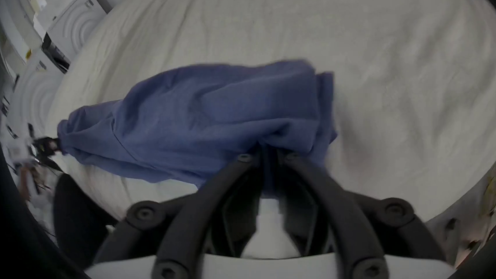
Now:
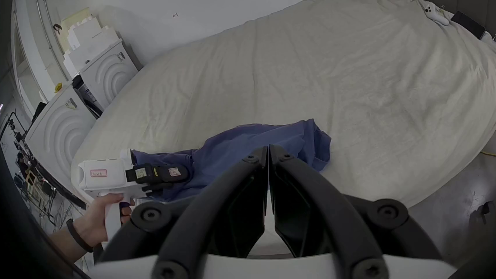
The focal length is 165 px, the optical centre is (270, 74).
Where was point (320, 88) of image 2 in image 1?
[265, 30]
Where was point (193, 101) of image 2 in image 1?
[125, 46]
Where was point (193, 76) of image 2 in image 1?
[138, 15]
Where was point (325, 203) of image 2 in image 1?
on the gripper
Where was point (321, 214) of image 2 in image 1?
on the gripper
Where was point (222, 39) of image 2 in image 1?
out of view
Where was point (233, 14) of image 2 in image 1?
out of view
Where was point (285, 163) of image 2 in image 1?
on the gripper
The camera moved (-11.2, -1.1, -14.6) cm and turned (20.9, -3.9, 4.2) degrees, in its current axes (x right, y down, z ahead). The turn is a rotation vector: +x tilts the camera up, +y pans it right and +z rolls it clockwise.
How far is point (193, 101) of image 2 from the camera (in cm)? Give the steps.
In image 1: (125, 46)
Lens distortion: too large to triangulate
Estimated depth ≈ 49.0 cm
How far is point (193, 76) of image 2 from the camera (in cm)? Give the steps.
In image 1: (138, 15)
Lens distortion: too large to triangulate
Estimated depth ≈ 63.6 cm
